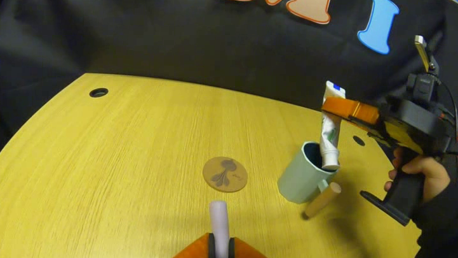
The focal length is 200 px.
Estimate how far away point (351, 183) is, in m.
0.425
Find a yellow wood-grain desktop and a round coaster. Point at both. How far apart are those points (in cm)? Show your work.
Yellow wood-grain desktop: at (86, 190), depth: about 27.3 cm
Round coaster: at (225, 173), depth: about 38.0 cm
Gap in the image plane: about 23.0 cm
Depth gap = 38.0 - 27.3 = 10.7 cm
Distance = sqrt(gap in the image plane^2 + depth gap^2) = sqrt(23.0^2 + 10.7^2) = 25.4 cm
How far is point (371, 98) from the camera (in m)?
0.602
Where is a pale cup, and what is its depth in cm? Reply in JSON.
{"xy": [304, 175], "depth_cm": 30.7}
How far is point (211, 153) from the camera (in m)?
0.414
